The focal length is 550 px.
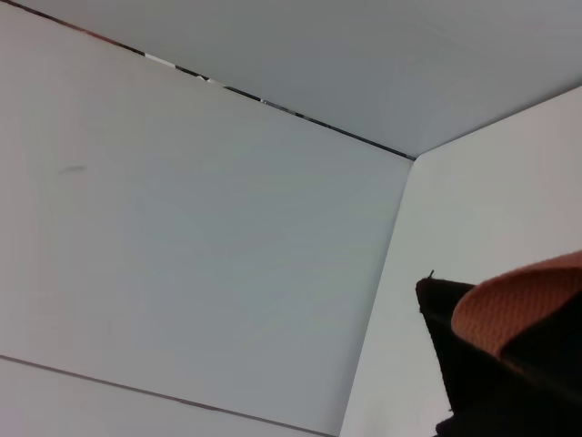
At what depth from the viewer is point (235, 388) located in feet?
2.395

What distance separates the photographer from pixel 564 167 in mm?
479

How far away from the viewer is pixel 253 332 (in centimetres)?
74.2

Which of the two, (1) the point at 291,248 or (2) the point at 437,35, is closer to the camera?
(2) the point at 437,35

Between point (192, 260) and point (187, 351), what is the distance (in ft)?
0.387

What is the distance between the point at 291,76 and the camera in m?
0.687

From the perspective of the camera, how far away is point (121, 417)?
2.272ft

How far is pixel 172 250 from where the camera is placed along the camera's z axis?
2.384ft

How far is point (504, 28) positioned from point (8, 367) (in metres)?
0.654

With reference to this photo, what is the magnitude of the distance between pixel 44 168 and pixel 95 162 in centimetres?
6.1

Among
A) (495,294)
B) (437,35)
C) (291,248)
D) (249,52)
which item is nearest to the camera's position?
(495,294)

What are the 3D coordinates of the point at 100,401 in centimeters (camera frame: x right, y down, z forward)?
(-24.3, 22.5, 68.8)

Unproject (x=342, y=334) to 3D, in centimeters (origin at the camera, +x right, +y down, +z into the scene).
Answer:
(6.3, 16.0, 77.1)

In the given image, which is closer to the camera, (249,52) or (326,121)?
(249,52)

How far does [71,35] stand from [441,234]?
537 mm

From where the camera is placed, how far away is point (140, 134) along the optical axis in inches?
28.83

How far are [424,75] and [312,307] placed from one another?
347 millimetres

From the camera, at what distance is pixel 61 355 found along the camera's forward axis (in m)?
0.683

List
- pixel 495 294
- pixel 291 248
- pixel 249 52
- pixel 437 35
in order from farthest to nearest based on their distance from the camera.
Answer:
pixel 291 248 → pixel 249 52 → pixel 437 35 → pixel 495 294

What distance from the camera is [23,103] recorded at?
706 millimetres

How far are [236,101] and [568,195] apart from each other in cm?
45.7

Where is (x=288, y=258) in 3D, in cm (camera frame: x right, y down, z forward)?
(-1.2, 5.3, 76.3)
